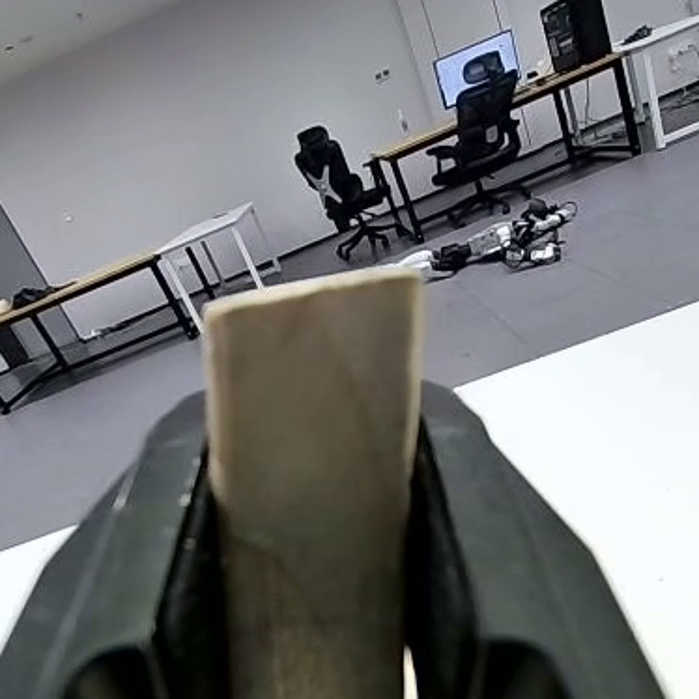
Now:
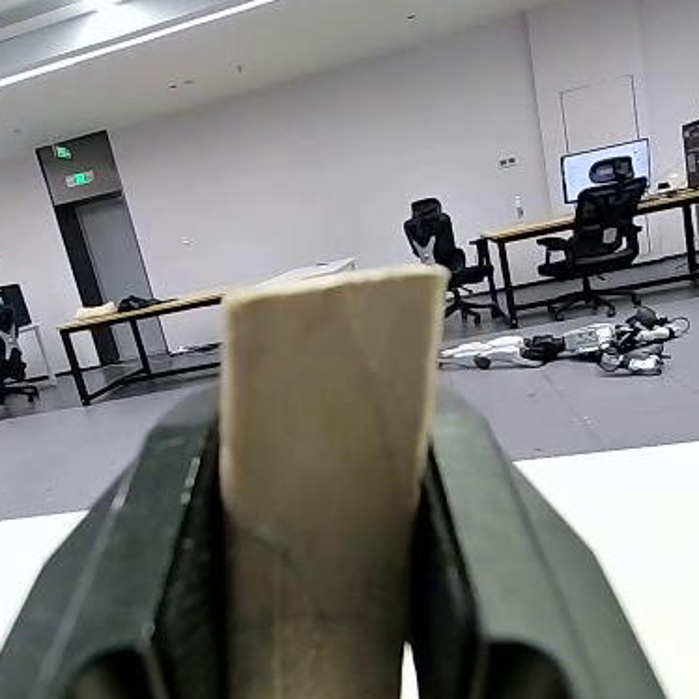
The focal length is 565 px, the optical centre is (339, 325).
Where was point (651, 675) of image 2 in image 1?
on the gripper
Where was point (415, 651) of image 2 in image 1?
on the gripper
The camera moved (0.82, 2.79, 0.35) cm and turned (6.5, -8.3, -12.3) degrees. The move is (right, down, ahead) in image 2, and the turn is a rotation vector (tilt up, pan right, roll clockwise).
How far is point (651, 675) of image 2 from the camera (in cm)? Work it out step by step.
Match in image 1: it moves with the camera, so can't triangulate
Depth ≈ 5.3 cm
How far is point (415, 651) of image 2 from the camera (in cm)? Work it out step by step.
Match in image 1: it moves with the camera, so can't triangulate
Depth ≈ 7.0 cm
